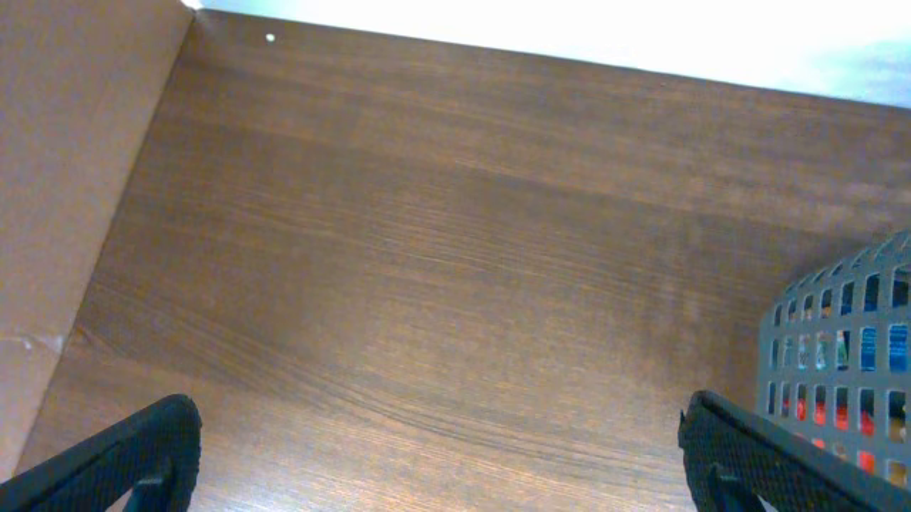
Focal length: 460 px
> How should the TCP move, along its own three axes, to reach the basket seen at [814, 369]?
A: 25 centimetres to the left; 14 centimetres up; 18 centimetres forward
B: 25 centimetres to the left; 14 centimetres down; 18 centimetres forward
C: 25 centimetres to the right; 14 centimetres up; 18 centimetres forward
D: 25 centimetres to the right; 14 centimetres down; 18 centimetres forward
D
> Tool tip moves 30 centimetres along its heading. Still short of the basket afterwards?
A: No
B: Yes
A
